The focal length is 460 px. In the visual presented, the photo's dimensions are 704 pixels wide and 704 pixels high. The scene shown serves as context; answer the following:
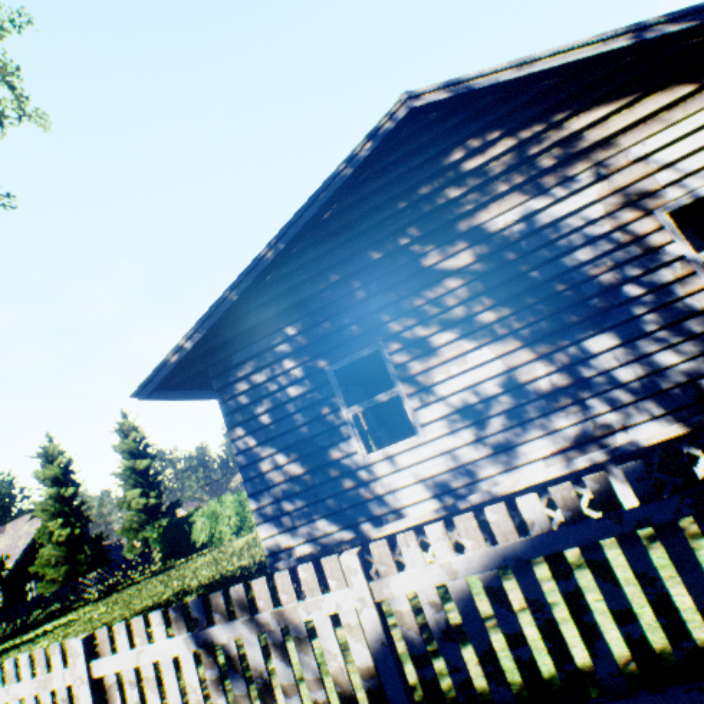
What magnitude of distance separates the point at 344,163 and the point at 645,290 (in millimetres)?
4524

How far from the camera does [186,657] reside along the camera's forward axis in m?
3.45

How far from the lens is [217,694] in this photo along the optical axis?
3.34m

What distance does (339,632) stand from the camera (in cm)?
612

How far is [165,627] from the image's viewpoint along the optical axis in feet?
11.6

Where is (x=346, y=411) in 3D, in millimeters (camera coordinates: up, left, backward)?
(-903, 112, -7320)

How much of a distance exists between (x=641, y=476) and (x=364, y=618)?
1.79 meters

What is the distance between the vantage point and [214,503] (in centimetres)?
3238

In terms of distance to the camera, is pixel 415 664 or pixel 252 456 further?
pixel 252 456

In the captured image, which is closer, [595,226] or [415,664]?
[415,664]

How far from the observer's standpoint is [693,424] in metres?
5.92

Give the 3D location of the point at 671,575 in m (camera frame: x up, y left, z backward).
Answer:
(-1.93, -2.78, -4.51)

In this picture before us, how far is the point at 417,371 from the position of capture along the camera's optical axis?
23.1 feet

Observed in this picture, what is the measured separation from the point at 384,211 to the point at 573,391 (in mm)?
3802

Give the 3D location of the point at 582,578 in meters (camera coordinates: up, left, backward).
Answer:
(-2.28, -2.32, -5.16)

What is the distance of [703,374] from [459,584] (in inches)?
192

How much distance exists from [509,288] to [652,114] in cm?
296

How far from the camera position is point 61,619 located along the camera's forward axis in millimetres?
22153

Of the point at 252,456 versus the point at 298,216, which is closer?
the point at 298,216

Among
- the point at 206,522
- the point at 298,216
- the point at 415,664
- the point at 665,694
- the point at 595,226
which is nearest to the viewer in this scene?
the point at 665,694

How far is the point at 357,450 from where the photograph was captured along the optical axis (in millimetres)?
7225

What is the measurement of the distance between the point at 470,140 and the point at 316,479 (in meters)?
5.81

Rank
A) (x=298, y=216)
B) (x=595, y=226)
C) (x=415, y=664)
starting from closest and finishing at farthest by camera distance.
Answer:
(x=415, y=664), (x=595, y=226), (x=298, y=216)
